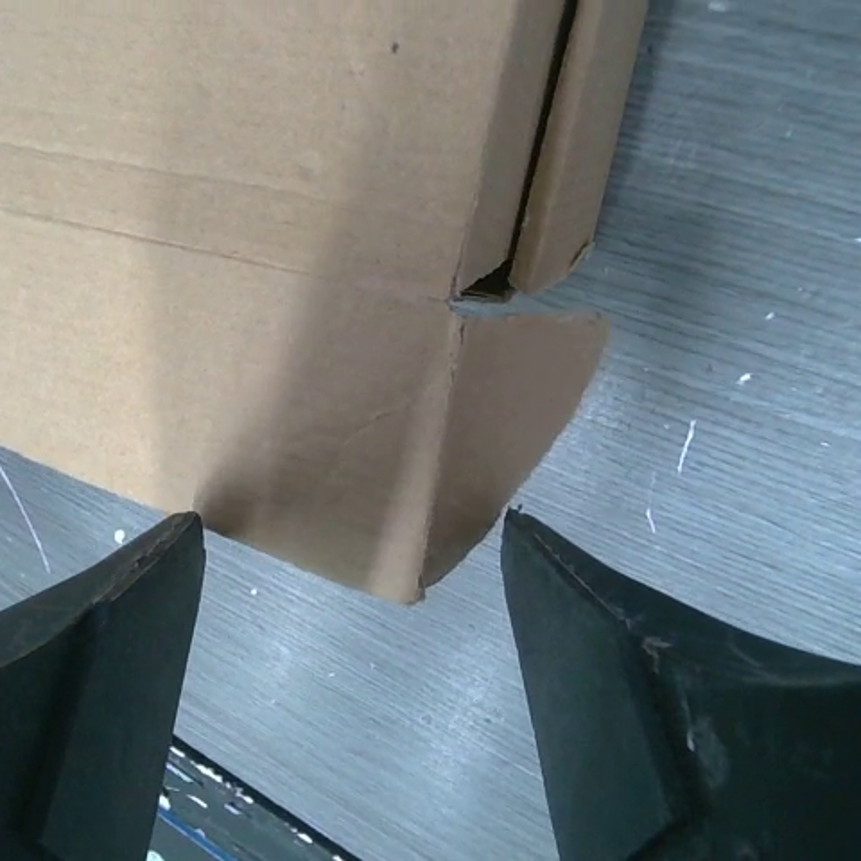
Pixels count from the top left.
Question: After a 10 millimeters push forward along its pointing axis, is the end effector still shy of the box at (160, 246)? Return a boolean.
Answer: True

Question: Relative to my fingertips, how far to the side is the box? Reply in plain English.
Answer: In the left-right direction, the box is displaced from the claw by 35 millimeters to the left.

